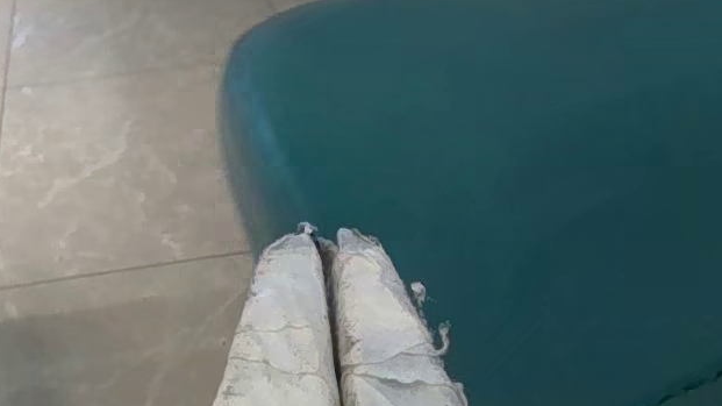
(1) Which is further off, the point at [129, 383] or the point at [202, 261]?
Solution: point at [202, 261]
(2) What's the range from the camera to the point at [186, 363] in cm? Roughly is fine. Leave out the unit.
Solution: 97
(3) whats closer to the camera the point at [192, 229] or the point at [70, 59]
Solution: point at [192, 229]
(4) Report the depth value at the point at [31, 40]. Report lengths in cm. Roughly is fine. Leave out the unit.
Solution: 167
